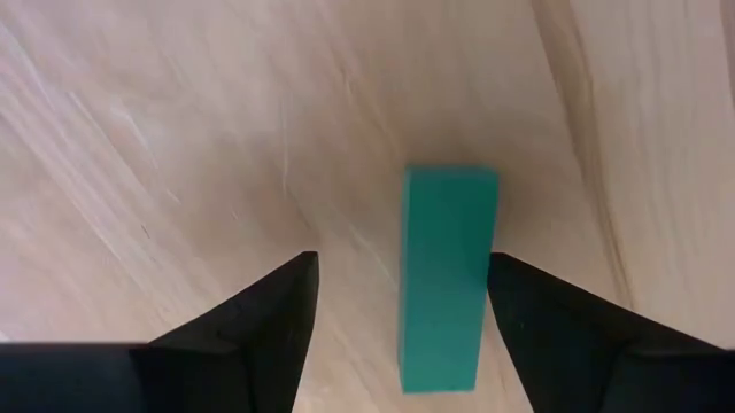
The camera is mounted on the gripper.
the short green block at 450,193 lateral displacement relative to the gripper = 1.2 cm to the right
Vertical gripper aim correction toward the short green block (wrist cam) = up
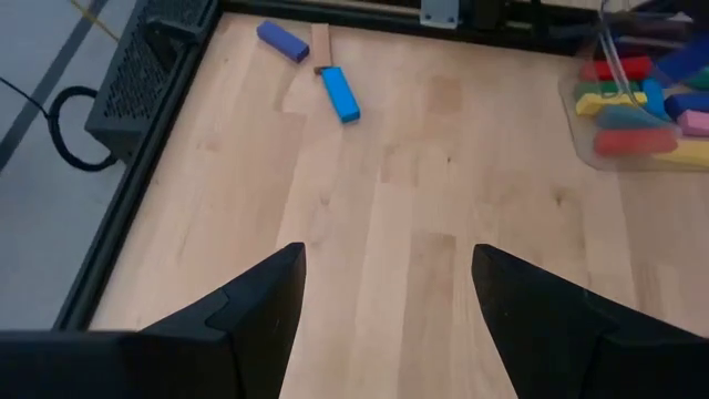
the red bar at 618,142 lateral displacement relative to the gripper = 29.9 cm to the right
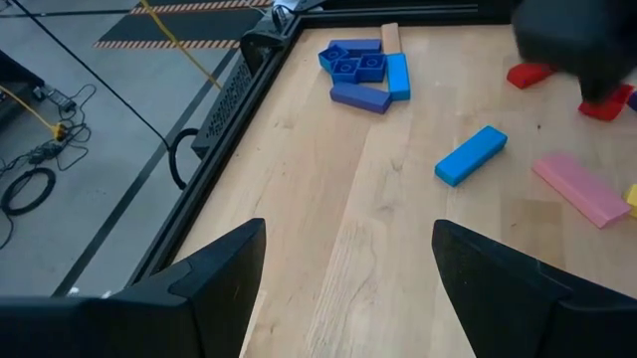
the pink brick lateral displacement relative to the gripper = 21.9 cm to the right
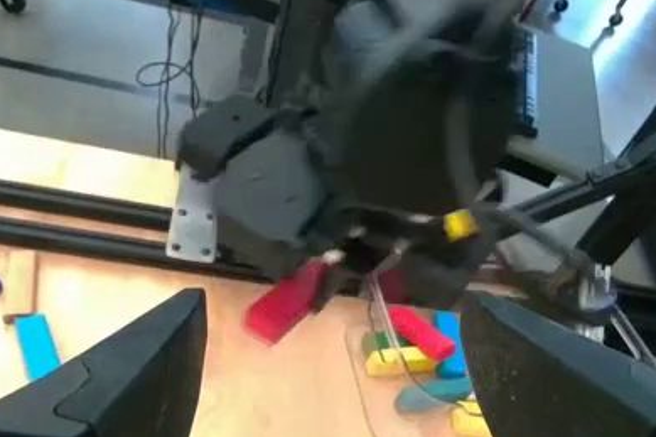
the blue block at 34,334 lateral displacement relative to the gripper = 22.5 cm to the left
